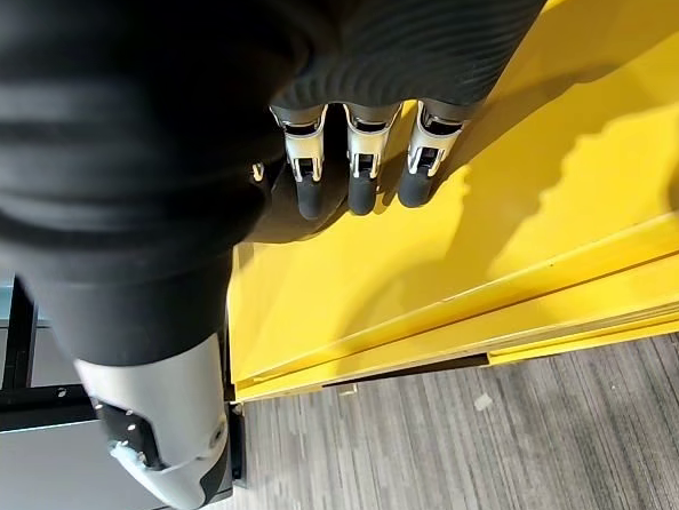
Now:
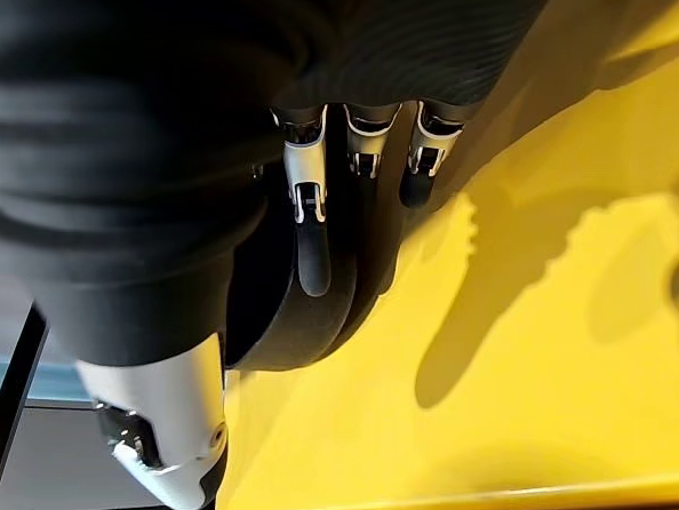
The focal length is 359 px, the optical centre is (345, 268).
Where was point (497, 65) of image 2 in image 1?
on the gripper
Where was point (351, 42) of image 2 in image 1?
on the gripper
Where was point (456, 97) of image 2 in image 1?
on the gripper
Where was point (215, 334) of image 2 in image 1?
on the gripper
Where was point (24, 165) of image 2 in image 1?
on the gripper
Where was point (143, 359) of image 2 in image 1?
on the gripper
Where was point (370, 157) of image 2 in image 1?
on the gripper
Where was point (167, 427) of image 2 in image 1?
on the gripper
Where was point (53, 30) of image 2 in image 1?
on the gripper
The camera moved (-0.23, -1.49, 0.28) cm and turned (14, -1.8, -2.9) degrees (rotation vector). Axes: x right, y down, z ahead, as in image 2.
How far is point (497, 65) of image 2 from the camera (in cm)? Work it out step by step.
Match in image 1: it moves with the camera, so can't triangulate
Depth by eye: about 7.9 cm
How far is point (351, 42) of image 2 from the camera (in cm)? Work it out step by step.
Match in image 1: it moves with the camera, so can't triangulate
Depth by eye: about 6.4 cm
